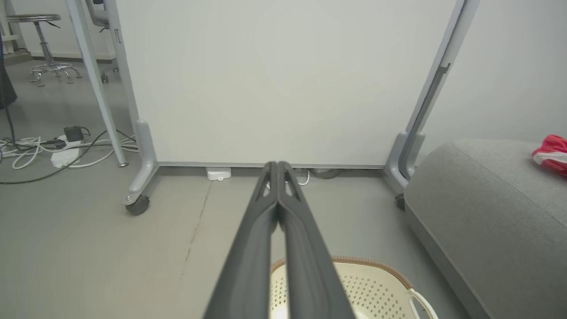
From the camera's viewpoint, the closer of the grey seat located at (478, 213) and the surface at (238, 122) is the grey seat located at (478, 213).
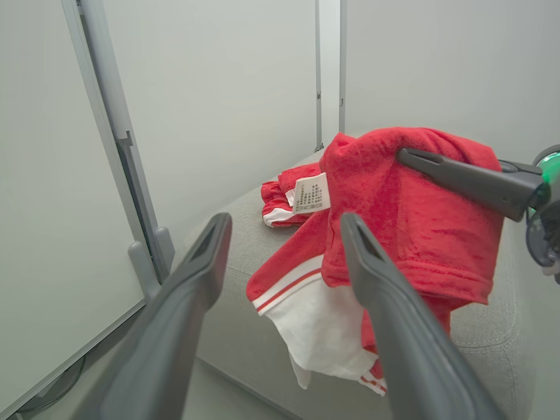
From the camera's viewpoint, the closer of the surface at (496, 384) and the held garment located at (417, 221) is the held garment located at (417, 221).
